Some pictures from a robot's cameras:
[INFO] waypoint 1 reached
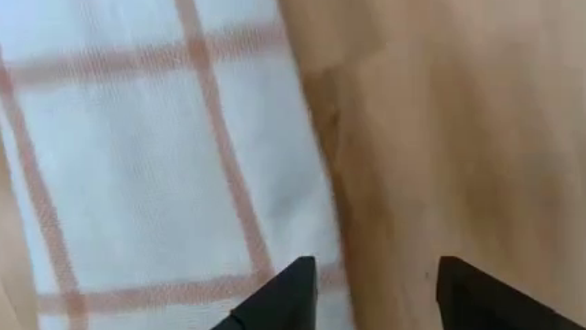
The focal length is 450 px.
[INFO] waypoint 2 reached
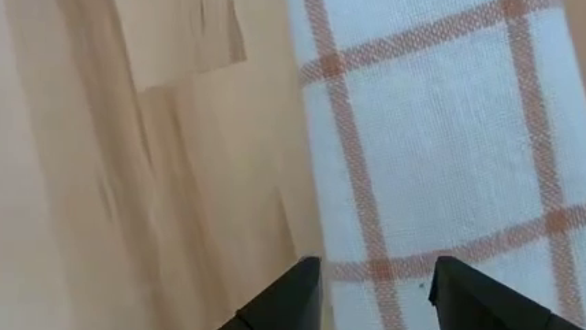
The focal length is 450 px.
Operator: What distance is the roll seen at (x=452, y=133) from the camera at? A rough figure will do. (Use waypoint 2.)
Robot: 0.16 m
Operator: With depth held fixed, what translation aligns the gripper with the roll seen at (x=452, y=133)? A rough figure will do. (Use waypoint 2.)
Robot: Right by 0.03 m and up by 0.02 m
